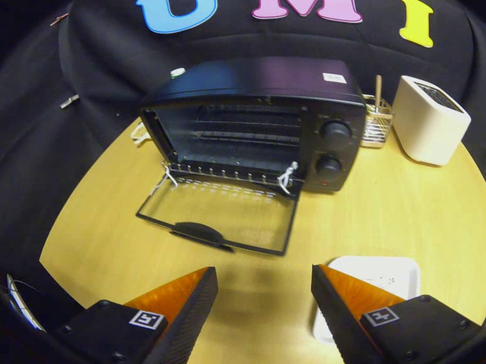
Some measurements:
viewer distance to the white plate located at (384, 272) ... 0.222 metres
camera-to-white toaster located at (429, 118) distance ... 0.247 metres
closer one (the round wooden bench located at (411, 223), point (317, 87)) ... point (317, 87)
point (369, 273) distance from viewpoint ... 0.229 metres
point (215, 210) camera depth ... 0.356 metres
